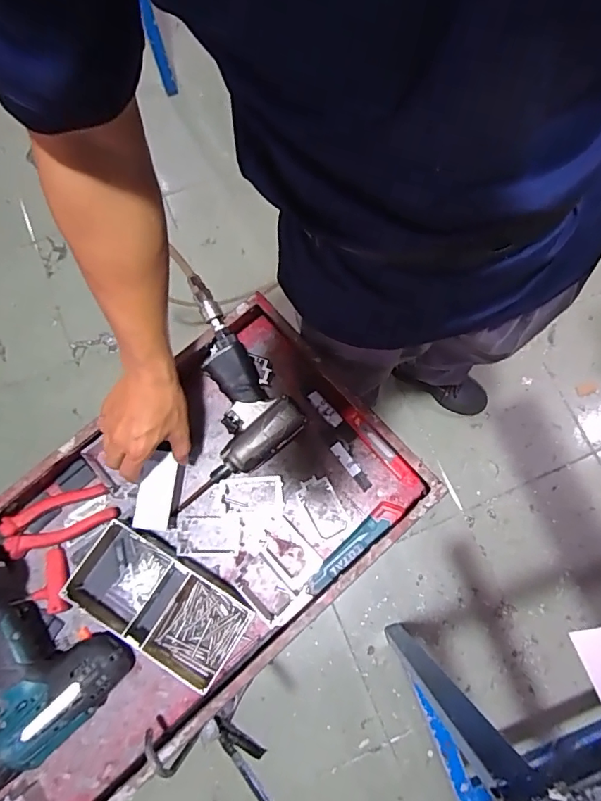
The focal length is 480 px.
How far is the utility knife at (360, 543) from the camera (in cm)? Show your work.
Edges: (306, 592), (396, 506)
Physical span parallel to the image plane ~ 15.6 cm
Span in pixels = sqrt((396 - 306)**2 + (592 - 506)**2) = 124 px
Distance = focal length * physical span / span in pixels = 480 * 15.6 / 124 = 60.4 cm
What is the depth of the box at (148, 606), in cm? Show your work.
Edges: (87, 552), (232, 653)
Physical span parallel to the image plane ~ 21.0 cm
Span in pixels = sqrt((232 - 87)**2 + (653 - 552)**2) = 177 px
Distance = focal length * physical span / span in pixels = 480 * 21.0 / 177 = 56.9 cm
